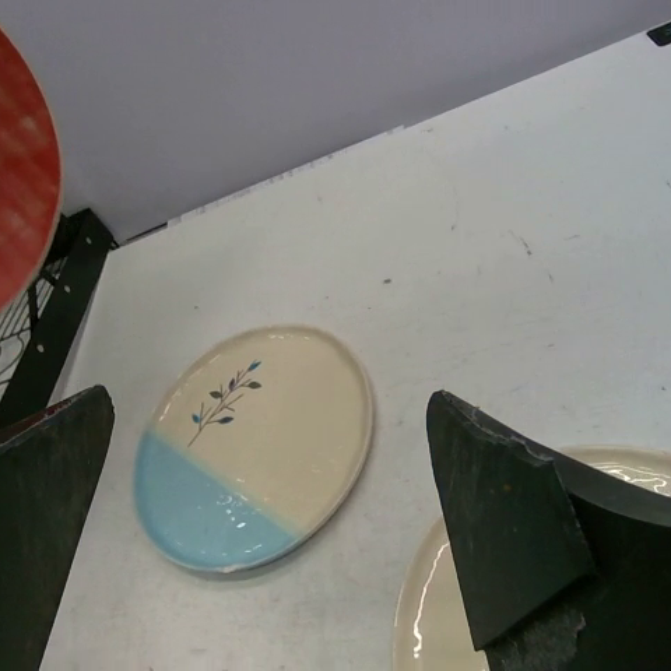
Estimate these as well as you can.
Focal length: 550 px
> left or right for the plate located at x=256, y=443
Easy: left.
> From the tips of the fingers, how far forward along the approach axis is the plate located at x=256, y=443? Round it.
5 in more.
